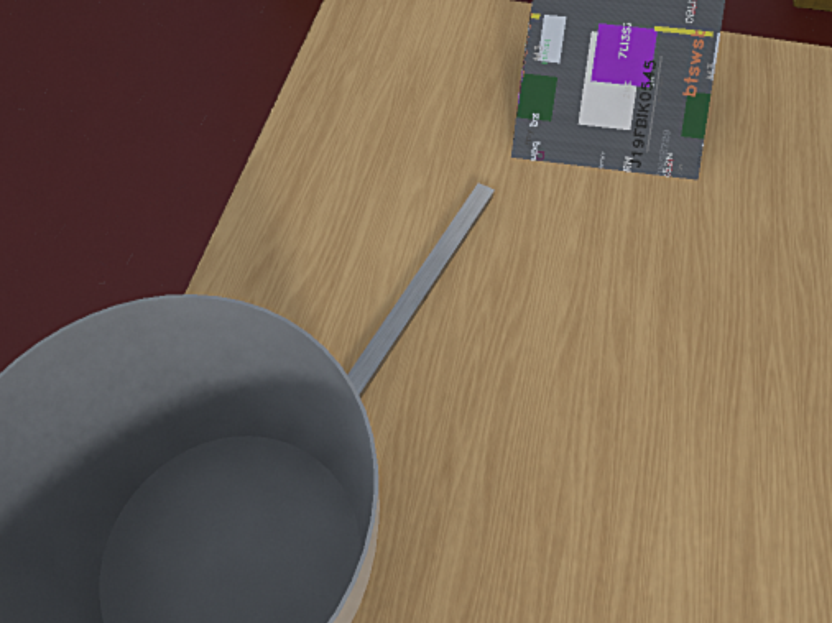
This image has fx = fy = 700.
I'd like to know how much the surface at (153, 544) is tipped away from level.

0°

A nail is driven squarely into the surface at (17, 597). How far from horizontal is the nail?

6°

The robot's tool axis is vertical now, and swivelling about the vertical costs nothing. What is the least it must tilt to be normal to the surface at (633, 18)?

31°

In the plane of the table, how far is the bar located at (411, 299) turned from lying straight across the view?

60°

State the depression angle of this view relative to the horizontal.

59°

